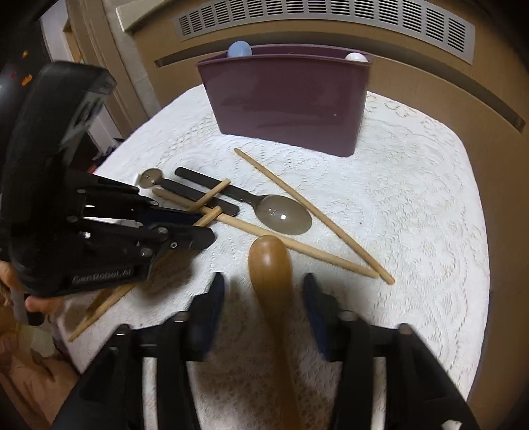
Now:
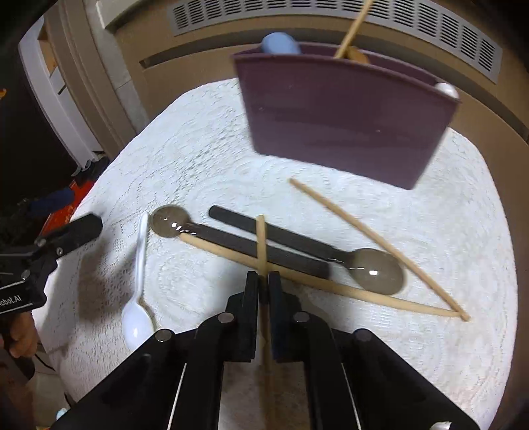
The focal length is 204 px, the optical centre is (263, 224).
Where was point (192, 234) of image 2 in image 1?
[159, 185]
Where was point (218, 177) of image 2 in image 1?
[189, 150]
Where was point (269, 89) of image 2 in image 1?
[219, 84]
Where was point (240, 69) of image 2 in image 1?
[201, 72]
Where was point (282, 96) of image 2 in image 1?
[227, 88]
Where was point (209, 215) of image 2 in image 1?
[175, 173]
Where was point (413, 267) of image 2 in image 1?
[320, 215]
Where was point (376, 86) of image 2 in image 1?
[284, 69]
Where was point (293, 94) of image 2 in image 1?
[233, 86]
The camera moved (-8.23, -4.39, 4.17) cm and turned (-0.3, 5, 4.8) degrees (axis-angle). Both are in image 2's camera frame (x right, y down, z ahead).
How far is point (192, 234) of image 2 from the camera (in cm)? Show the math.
In image 1: (159, 185)
Lens distortion: too large to triangulate
Estimated depth ≈ 16.0 cm
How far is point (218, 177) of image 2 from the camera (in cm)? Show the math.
In image 1: (189, 150)
Lens distortion: too large to triangulate
Estimated depth ≈ 19.2 cm
